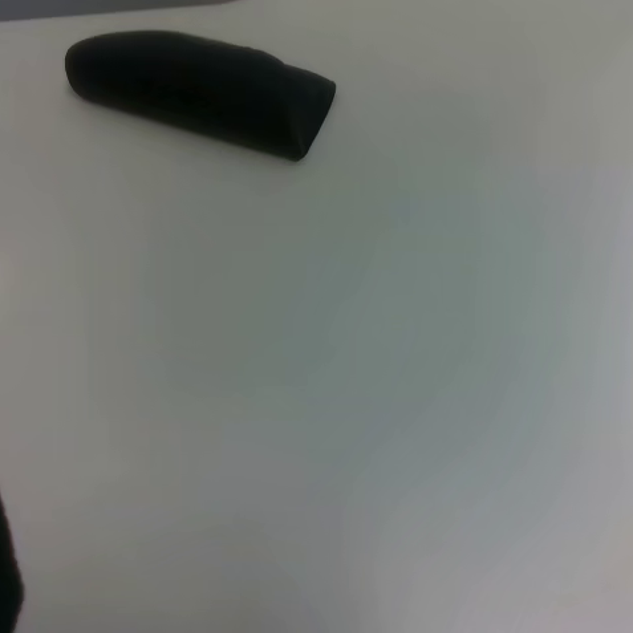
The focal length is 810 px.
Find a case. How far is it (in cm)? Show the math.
Location: (201, 90)
Edge pixels: (72, 46), (324, 120)
Apparent span = sqrt((324 - 72)^2 + (120 - 46)^2) = 263 px
Actual span: about 18.4 cm
Distance from the camera = focal length * actual span / apparent span = 810 * 18.4 / 263 = 56.7 cm
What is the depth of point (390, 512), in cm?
39.2
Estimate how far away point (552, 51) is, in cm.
57.5
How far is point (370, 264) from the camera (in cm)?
47.8
